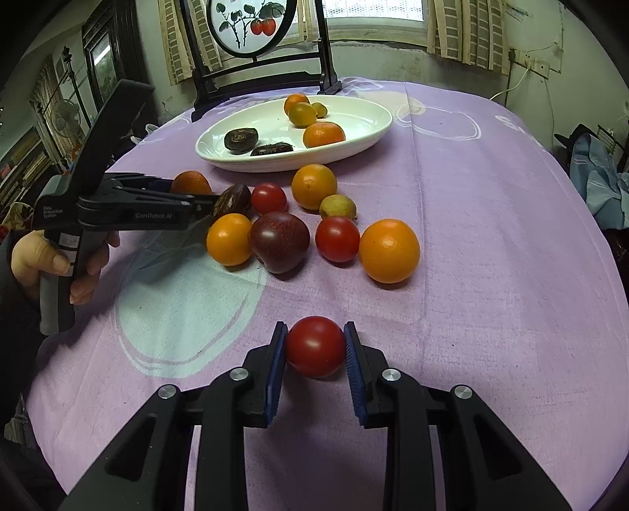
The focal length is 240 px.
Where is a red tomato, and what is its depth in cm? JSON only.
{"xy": [315, 348], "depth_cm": 10.3}
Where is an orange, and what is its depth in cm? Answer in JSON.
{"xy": [191, 182], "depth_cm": 19.1}
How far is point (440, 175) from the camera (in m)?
0.207
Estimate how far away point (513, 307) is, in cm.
11.9
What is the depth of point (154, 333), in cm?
14.1
